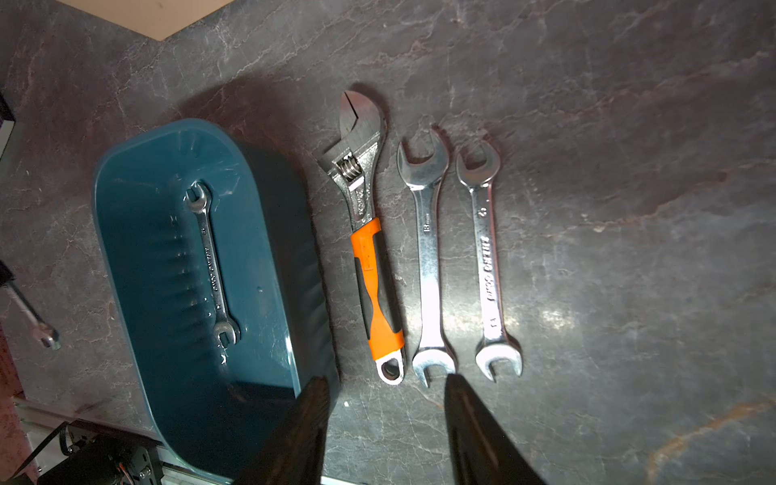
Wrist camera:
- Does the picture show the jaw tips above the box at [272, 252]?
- no
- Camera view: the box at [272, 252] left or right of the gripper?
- left
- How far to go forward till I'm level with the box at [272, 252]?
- ~77mm
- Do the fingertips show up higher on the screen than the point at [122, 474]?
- yes
